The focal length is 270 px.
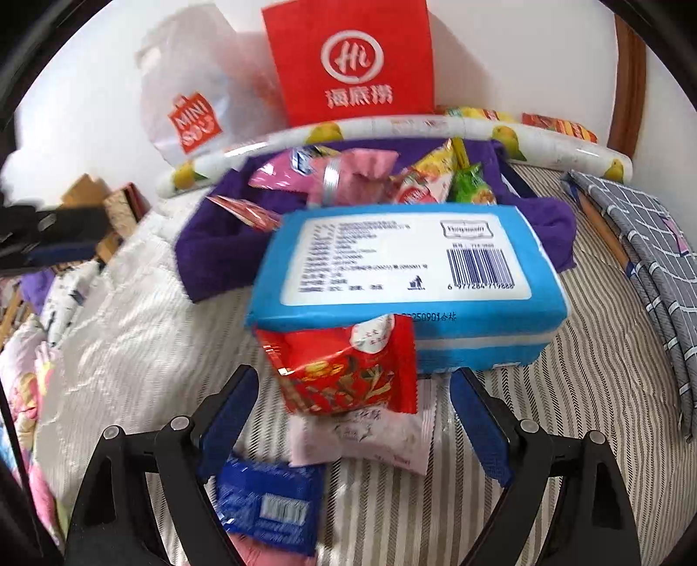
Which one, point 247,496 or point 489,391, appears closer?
point 247,496

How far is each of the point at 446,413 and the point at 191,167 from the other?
469 millimetres

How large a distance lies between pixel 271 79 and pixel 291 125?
11.4cm

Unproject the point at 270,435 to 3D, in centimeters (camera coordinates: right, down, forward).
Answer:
(-4.7, 7.9, 13.2)

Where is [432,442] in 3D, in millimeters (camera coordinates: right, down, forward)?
(41, 76, 121)

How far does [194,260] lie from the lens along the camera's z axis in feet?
0.642

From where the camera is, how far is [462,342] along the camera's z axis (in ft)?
0.380

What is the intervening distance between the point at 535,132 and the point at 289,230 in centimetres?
37.5

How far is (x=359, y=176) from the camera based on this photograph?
0.189 metres

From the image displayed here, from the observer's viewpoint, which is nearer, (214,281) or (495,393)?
(495,393)

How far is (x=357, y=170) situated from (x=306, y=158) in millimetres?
69

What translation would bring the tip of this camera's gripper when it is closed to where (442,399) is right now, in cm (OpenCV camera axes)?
(4.7, 2.0, 0.4)

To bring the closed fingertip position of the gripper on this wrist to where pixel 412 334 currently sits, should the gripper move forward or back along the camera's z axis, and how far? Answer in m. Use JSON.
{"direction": "back", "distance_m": 0.031}

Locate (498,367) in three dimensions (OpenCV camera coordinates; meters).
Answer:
(0.084, 0.041, 0.136)

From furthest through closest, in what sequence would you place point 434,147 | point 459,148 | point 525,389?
point 434,147, point 459,148, point 525,389

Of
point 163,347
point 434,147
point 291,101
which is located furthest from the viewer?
point 291,101

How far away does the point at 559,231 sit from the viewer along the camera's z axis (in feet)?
0.517

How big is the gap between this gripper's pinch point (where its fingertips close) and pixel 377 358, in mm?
34

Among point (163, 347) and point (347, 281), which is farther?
point (163, 347)

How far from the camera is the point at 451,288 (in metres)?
0.109

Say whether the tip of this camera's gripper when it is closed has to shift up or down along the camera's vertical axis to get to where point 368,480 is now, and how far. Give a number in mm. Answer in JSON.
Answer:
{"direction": "down", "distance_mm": 56}

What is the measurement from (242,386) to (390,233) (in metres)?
0.101

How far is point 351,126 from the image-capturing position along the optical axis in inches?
11.90

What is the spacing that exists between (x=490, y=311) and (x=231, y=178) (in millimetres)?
306

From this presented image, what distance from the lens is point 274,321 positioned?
115 mm

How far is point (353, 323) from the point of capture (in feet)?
0.361

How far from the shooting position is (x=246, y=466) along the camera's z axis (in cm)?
10.8
